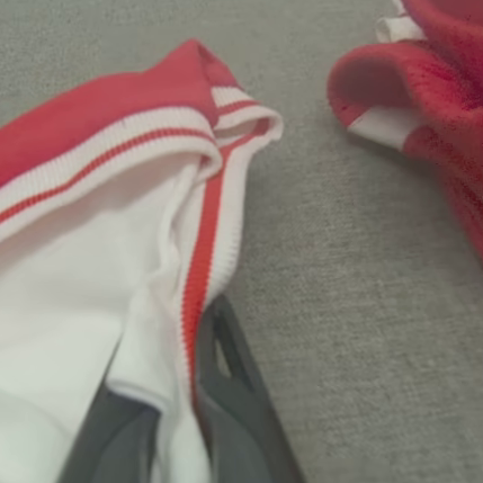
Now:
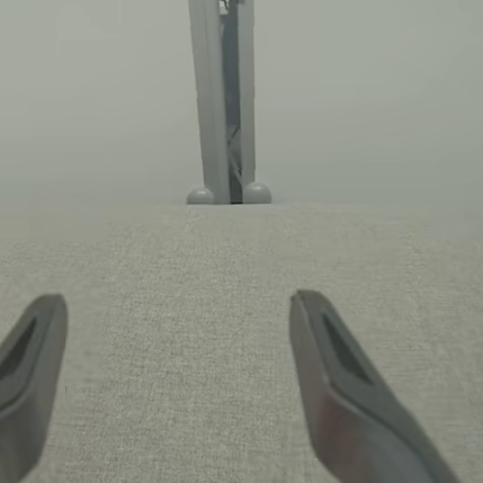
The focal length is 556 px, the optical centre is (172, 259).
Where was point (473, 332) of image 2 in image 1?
[248, 66]
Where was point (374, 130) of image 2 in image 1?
out of view
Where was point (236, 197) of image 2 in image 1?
hidden
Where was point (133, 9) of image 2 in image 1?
out of view
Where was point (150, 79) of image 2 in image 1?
out of view
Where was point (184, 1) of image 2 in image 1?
out of view
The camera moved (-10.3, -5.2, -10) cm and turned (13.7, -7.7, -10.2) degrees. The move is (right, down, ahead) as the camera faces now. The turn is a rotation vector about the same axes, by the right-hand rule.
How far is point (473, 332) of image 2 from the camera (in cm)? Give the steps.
Match in image 1: (248, 66)
Lens distortion: small
With the camera's turn undone = (248, 66) rotated by (-13.7, 7.7, 10.2) degrees = (341, 224)
Disparity in x = 341 − 473 = -132 px
Pixels from centre = 341 − 172 = 169 px
Depth = (focal length × move right − pixels from centre × move ahead) / disparity = (556 × (-10.3) − 169 × (-10)) / (-132) = (-5726.8 − (-1690)) / (-132) = -4036.8 / (-132) = 30.6 cm
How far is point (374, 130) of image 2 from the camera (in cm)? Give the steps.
Match in image 1: out of view, so can't triangulate
Depth by eye ≈ 69.3 cm
